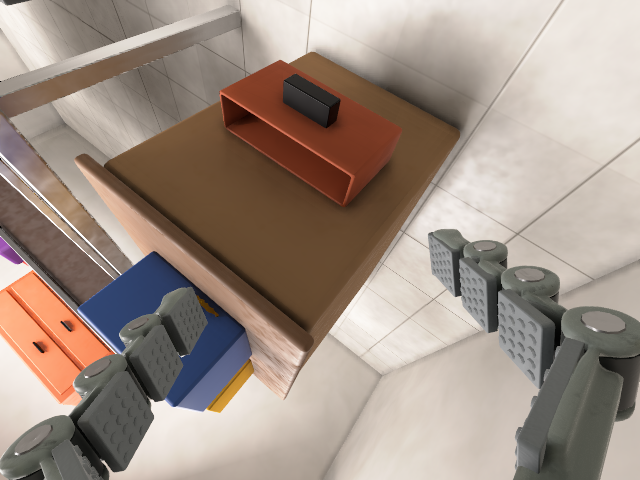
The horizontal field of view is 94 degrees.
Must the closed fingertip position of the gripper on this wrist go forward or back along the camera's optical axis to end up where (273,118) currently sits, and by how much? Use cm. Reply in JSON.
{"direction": "forward", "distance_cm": 46.9}

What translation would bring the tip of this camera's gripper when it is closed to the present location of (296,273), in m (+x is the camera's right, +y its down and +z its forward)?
(-0.040, 0.042, 0.402)

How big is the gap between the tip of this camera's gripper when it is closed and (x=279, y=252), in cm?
42.7

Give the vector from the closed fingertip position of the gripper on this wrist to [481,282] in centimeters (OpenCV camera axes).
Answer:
(5.7, -0.5, -4.9)

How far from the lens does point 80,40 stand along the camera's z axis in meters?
1.980

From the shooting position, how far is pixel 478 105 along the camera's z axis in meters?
0.797

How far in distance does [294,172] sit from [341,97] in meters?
0.207

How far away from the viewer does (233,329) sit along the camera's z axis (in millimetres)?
638

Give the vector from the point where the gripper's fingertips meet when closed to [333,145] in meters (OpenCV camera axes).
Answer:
(0.031, -0.209, 0.450)

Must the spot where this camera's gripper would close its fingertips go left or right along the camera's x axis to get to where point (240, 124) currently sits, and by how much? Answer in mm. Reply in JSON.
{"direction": "left", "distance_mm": 190}

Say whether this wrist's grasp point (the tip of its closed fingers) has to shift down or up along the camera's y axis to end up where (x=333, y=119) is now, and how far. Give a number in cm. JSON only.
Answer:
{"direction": "up", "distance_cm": 27.1}

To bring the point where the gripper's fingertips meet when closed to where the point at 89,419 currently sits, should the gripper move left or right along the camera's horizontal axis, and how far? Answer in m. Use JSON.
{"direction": "left", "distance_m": 0.059}

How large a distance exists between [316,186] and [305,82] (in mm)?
211

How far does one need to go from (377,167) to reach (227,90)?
0.366 meters

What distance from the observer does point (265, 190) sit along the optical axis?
2.110ft

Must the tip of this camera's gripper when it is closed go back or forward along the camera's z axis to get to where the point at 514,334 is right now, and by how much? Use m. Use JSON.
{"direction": "back", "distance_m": 0.061}

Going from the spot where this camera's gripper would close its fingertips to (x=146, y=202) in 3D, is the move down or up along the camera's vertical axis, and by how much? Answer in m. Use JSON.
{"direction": "up", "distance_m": 0.091}

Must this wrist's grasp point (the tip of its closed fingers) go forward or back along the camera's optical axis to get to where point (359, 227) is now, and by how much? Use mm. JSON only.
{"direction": "forward", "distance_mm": 477}

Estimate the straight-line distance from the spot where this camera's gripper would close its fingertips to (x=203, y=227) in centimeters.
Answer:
48.2

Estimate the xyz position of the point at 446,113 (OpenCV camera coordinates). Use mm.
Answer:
(364, -364, 861)
